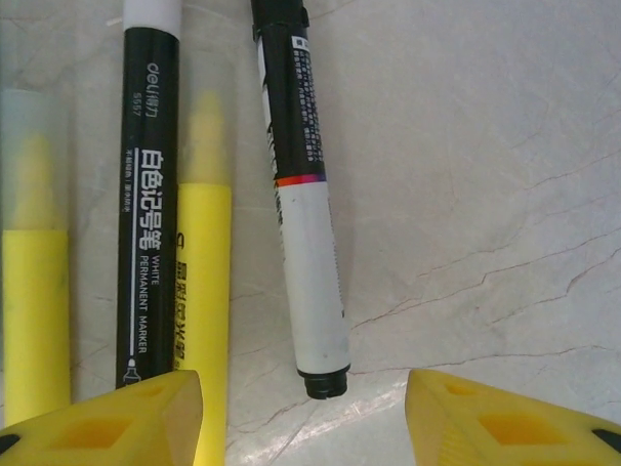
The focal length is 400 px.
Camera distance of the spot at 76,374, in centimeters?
Roughly 11.6 cm from the viewpoint.
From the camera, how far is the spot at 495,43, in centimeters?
Around 13.9 cm.
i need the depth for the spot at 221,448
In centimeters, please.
Around 11.7 cm.
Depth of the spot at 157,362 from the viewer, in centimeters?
Depth: 10.7 cm.
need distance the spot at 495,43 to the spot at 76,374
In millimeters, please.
Roughly 172 mm.
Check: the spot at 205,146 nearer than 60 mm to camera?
no
